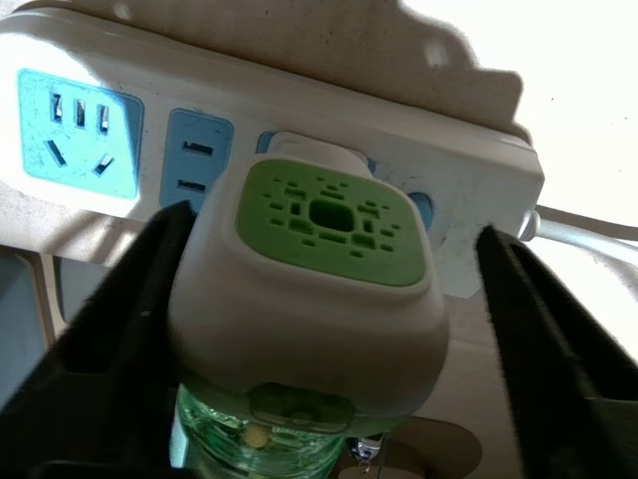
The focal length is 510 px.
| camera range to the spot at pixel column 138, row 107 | 5.7 inches |
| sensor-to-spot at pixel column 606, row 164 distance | 6.8 inches |
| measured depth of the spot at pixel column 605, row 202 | 7.2 inches |
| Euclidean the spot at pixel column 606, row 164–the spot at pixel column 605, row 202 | 0.6 inches |
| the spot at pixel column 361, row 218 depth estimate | 3.8 inches |
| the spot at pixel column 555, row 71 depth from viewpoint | 6.0 inches |
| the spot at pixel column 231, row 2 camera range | 5.6 inches |
